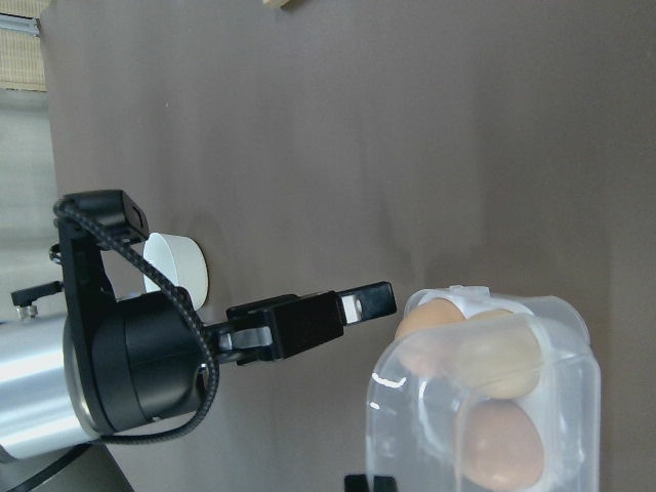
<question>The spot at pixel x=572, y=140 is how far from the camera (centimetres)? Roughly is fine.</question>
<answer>about 25 centimetres</answer>
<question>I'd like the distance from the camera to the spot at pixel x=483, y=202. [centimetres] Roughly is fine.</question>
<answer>about 29 centimetres</answer>
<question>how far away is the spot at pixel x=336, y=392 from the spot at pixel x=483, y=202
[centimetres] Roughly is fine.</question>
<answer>about 23 centimetres</answer>
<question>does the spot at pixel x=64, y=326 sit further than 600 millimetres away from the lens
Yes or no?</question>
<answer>no</answer>
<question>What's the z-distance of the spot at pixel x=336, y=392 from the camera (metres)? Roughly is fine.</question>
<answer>about 0.43 metres</answer>
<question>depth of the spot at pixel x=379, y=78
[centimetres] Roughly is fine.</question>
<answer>about 35 centimetres</answer>
